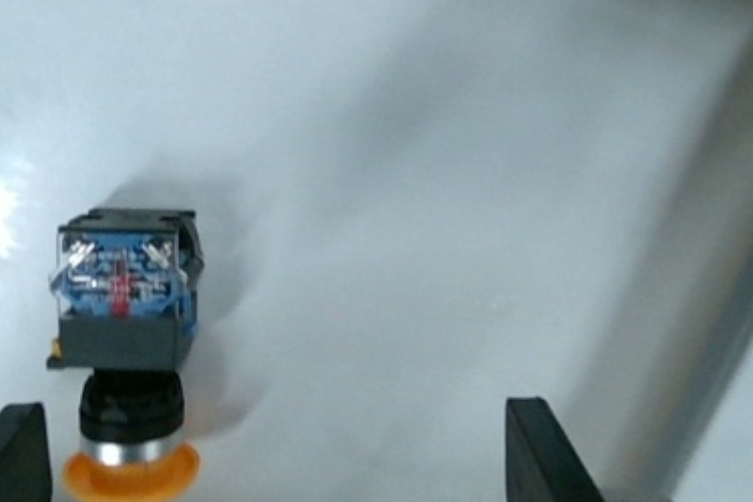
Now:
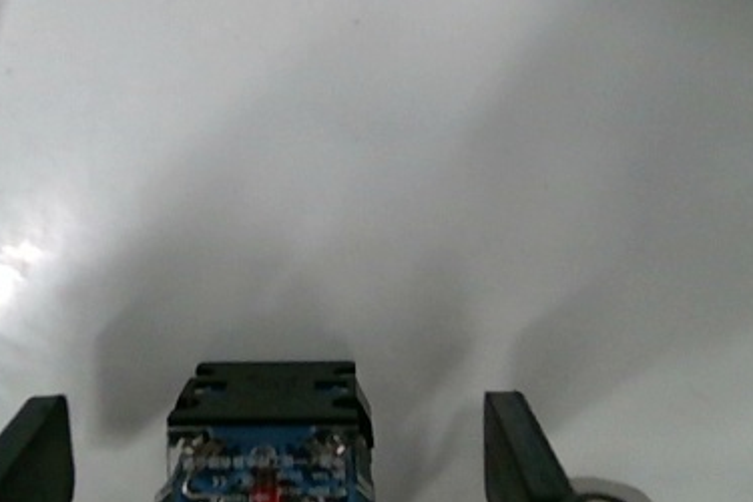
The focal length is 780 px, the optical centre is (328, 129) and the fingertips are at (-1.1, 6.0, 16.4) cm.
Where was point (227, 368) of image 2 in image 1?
[107, 207]
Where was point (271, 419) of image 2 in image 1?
[122, 229]
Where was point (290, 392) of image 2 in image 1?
[142, 220]
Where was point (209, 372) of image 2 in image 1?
[98, 212]
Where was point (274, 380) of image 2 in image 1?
[136, 215]
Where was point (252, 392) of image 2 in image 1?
[119, 219]
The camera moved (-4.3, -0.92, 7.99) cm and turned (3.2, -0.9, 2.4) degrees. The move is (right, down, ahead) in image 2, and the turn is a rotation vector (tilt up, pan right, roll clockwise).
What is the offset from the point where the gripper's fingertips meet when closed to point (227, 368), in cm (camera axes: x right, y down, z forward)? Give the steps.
Same point in image 1: (107, 207)
Lens distortion: small
With the camera's turn undone = (107, 207) rotated by (-3.2, 0.9, -2.4) degrees = (123, 260)
Disparity in y = 260 - 368 = -108 px
Pixels from centre = 260 - 129 = 131 px
Depth = (focal length * move down - pixels from centre * move ahead) / disparity = (780 * (-0.92) - 131 * 7.99) / (-108) = (-717.6 - 1046.69) / (-108) = -1764.29 / (-108) = 16.3 cm
Right of the camera = (x - centre x) * depth / focal length = (227 - 328) * 16.3 / 780 = -2.1 cm
Down from the camera = (y - centre y) * depth / focal length = (368 - 129) * 16.3 / 780 = 5.0 cm
From the fingertips = (right, down, depth) - fingertips = (-2.1, 5.0, 16.3) - (-1.1, 6.0, 16.4) = (-1.0, -1.0, -0.1) cm
Would the fingertips close on that exact spot? yes
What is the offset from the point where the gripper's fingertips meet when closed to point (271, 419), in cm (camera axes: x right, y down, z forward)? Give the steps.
Same point in image 1: (122, 229)
Lens distortion: small
With the camera's turn undone = (122, 229) rotated by (-3.2, 0.9, -2.4) degrees = (139, 282)
Disparity in y = 282 - 419 = -137 px
Pixels from centre = 282 - 129 = 153 px
Depth = (focal length * move down - pixels from centre * move ahead) / disparity = (780 * (-0.92) - 153 * 7.99) / (-137) = (-717.6 - 1222.47) / (-137) = -1940.07 / (-137) = 14.2 cm
Right of the camera = (x - centre x) * depth / focal length = (271 - 328) * 14.2 / 780 = -1.0 cm
Down from the camera = (y - centre y) * depth / focal length = (419 - 129) * 14.2 / 780 = 5.3 cm
From the fingertips = (right, down, depth) - fingertips = (-1.0, 5.3, 14.2) - (-1.1, 6.0, 16.4) = (0.1, -0.7, -2.2) cm
Would the fingertips close on that exact spot? yes
